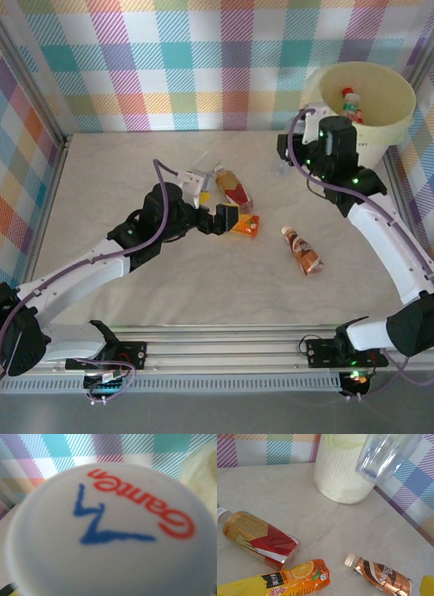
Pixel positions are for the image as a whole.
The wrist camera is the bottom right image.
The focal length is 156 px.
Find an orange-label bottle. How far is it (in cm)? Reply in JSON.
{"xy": [294, 582], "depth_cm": 26.4}
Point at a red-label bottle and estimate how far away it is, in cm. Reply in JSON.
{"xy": [261, 539], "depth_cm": 28.6}
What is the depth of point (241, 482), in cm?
43.6
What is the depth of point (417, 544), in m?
0.56
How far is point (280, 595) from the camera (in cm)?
24.9
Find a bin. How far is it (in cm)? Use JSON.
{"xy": [343, 474], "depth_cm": 45.4}
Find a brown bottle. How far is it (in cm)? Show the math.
Position in the image: (383, 579)
Edges: (346, 558), (410, 592)
Apparent size = √((410 − 346)² + (592 − 558)²) = 72 px
Real size ≈ 16.1 cm
Distance from the camera = focal length × real size ÷ apparent size = 156 × 16.1 ÷ 72 = 34.9 cm
